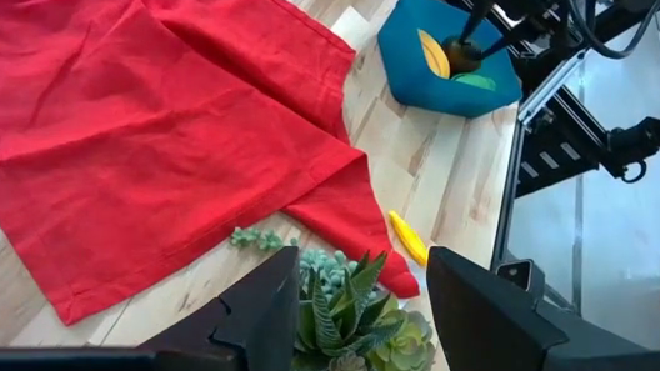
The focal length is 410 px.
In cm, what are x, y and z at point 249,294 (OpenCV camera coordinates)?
(-1.5, 2.0, 7.5)

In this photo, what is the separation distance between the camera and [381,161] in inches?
17.64

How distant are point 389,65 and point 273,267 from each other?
45.4cm

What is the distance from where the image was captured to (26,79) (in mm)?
284

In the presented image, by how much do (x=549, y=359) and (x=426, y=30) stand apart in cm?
54.5

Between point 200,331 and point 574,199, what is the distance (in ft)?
9.989

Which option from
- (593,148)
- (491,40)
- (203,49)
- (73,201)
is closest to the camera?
(73,201)

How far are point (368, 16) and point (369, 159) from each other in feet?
0.716

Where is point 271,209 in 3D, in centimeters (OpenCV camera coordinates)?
(-5.0, 2.0, 34.6)

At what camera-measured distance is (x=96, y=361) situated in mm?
34

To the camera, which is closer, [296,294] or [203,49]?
[296,294]

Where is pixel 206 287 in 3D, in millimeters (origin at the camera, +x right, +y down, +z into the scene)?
(-90, 75, 296)

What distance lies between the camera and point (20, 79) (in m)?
0.282

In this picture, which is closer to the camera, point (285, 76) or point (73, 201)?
point (73, 201)

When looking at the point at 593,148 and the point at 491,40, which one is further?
the point at 593,148

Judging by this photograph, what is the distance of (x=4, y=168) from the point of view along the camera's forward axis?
0.840ft

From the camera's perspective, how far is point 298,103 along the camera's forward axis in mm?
393

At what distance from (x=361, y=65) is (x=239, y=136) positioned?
20.6 cm

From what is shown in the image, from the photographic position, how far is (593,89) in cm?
336.8

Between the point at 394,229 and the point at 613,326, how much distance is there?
2576 millimetres

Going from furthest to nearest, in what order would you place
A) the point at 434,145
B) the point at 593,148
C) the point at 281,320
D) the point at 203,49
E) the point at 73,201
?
the point at 593,148 → the point at 434,145 → the point at 203,49 → the point at 73,201 → the point at 281,320

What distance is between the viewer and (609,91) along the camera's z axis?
11.640 ft

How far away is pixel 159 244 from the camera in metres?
0.288
